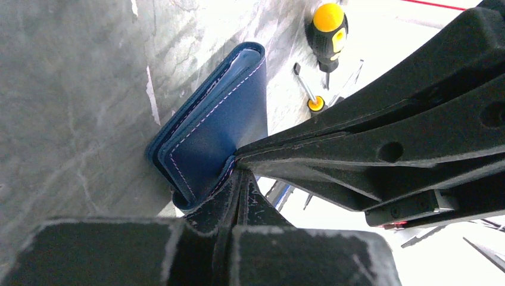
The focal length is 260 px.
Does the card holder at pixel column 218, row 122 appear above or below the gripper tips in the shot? In the shot, the card holder at pixel column 218, row 122 is above the gripper tips.
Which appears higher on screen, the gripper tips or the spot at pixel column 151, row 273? In the frame, the gripper tips appear higher than the spot at pixel column 151, row 273.
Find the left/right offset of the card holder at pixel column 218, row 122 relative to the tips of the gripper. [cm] Left: 1 centimeter.
